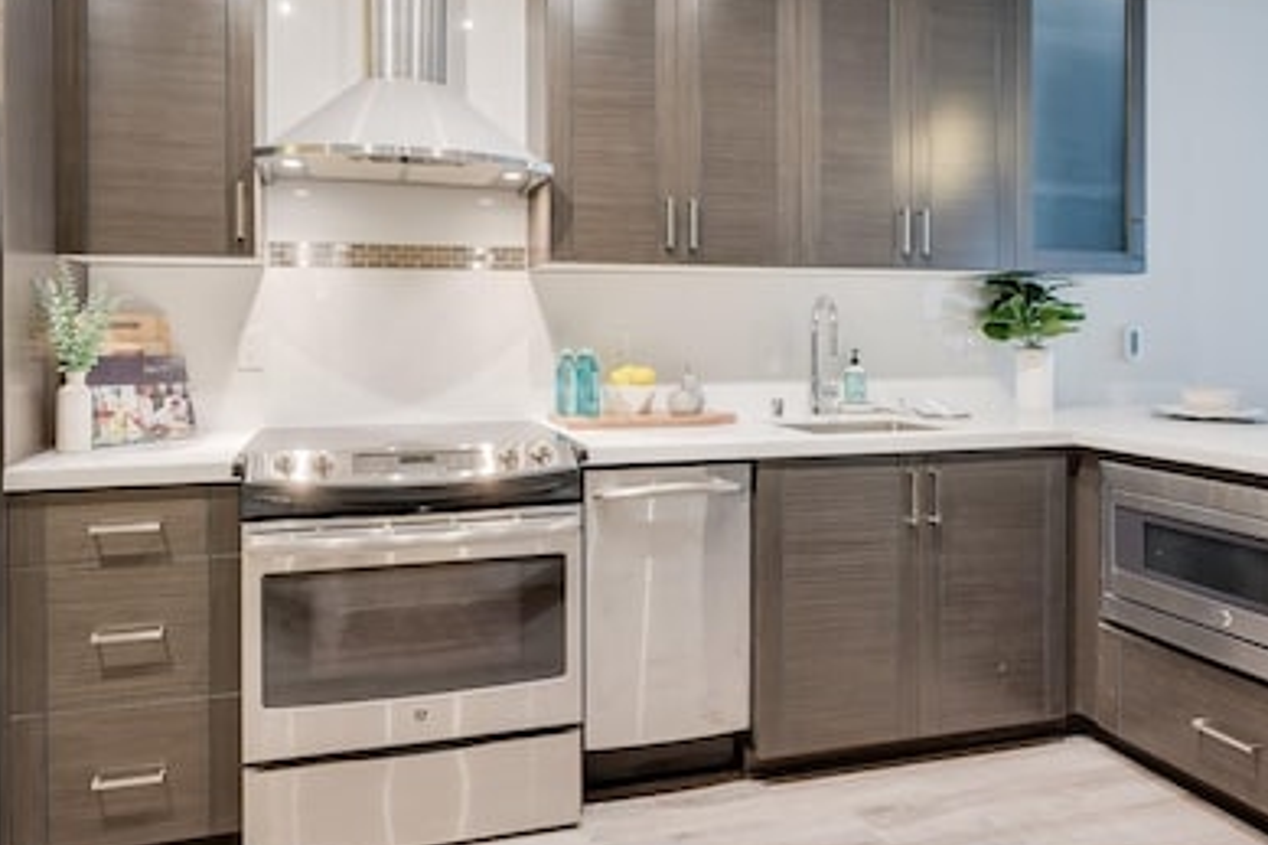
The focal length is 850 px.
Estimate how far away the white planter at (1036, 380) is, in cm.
287.9
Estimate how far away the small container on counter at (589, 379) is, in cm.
266.6
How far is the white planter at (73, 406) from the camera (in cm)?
202.5
